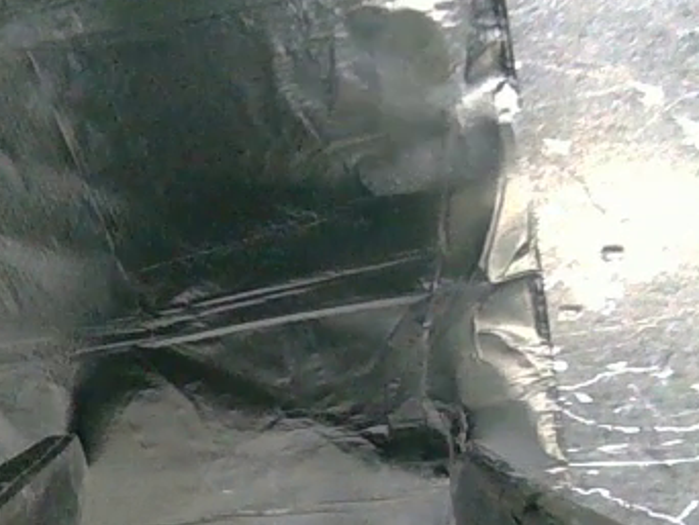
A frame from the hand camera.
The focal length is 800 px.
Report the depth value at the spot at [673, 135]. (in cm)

12.7 cm

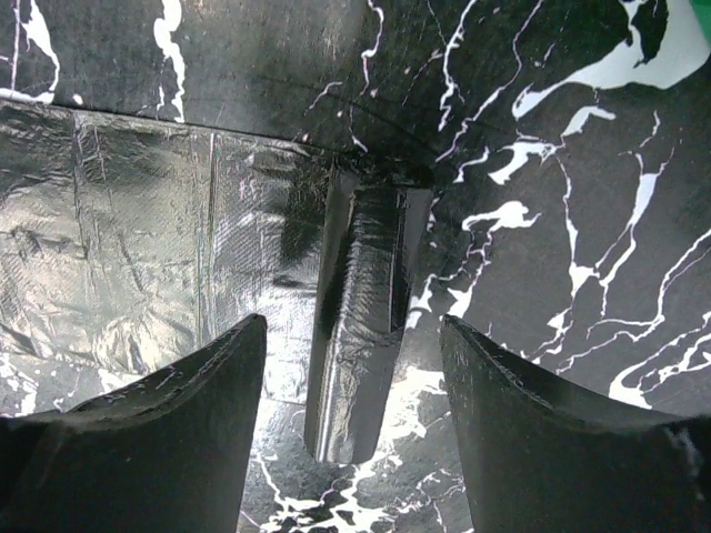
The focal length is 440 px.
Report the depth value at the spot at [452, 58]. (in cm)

11.7 cm

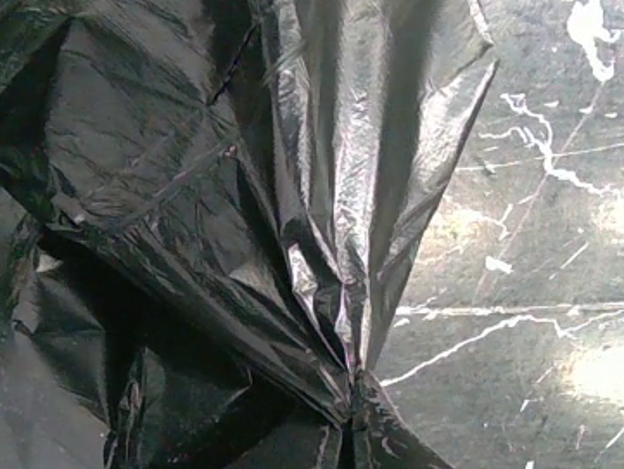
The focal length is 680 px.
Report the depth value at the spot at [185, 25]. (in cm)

11.7 cm

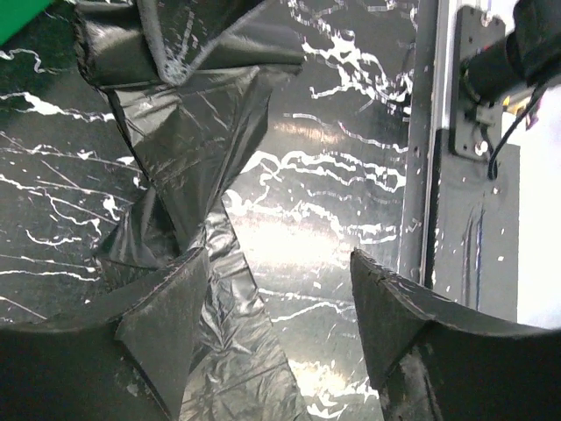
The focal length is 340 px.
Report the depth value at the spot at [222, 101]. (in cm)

19.4 cm

